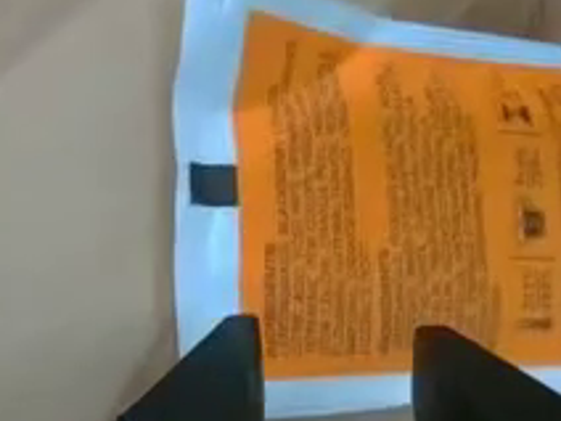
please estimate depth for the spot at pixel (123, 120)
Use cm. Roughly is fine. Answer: The z-distance from the camera to the spot at pixel (123, 120) is 12 centimeters.
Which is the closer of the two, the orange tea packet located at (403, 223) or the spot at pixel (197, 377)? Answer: From the camera's viewpoint, the closer of the orange tea packet located at (403, 223) and the spot at pixel (197, 377) is the spot at pixel (197, 377).
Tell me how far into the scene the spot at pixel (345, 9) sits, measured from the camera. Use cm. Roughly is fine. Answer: The spot at pixel (345, 9) appears at a camera distance of 15 centimeters.
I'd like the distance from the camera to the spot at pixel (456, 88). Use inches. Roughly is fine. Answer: In camera coordinates, the spot at pixel (456, 88) has a depth of 6 inches.
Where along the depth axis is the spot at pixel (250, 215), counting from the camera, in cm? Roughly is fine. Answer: The range from the camera to the spot at pixel (250, 215) is 13 centimeters.
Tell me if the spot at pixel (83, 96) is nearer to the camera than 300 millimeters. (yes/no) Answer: yes
